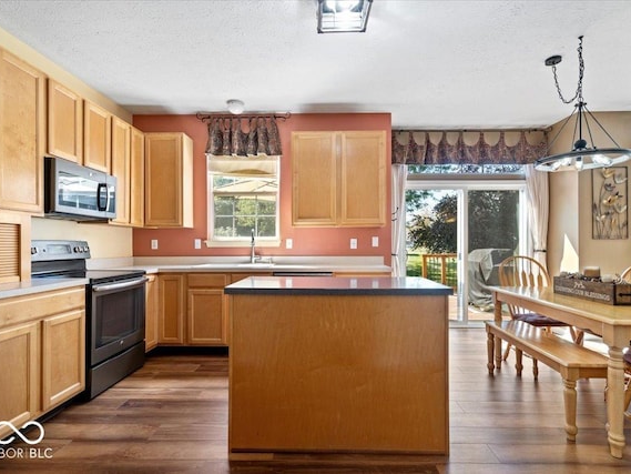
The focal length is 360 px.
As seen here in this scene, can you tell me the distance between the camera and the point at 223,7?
89.4 inches

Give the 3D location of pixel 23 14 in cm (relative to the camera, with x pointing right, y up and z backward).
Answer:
(-191, 145, -239)

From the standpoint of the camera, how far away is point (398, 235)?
15.1 feet

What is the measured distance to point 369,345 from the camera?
183cm

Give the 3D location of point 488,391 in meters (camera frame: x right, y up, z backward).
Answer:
(1.31, -1.17, -2.71)

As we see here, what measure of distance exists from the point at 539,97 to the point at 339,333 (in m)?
3.40

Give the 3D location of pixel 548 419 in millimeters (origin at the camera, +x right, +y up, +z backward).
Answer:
(1483, -1158, -2269)

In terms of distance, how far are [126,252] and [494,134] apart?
186 inches

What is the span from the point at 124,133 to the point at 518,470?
4038mm

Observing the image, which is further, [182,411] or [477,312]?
[477,312]

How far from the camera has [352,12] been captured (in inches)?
89.6

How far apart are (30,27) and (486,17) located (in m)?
3.10

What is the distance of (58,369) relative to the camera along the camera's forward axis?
229cm

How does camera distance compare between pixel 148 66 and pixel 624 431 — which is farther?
pixel 148 66

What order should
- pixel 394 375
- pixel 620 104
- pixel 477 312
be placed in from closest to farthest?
pixel 394 375
pixel 620 104
pixel 477 312

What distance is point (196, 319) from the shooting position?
363cm

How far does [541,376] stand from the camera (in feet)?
9.83

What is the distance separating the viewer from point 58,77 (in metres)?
3.07

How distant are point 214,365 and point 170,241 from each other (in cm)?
162

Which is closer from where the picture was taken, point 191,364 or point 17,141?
point 17,141

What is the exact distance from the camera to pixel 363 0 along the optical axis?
2168 mm

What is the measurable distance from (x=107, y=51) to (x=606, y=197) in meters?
5.19

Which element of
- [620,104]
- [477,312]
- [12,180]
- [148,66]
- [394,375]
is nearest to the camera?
[394,375]
